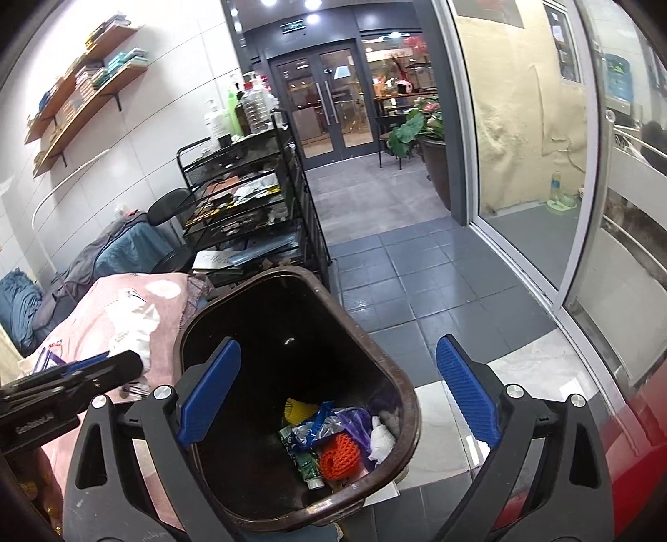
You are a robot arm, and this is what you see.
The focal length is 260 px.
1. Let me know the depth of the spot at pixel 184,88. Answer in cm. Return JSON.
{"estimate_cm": 85.2}
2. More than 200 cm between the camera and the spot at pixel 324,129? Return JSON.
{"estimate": true}
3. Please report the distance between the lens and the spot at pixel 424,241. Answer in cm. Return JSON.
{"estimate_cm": 147.6}
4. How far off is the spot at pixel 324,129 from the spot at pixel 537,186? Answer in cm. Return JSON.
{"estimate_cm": 345.1}
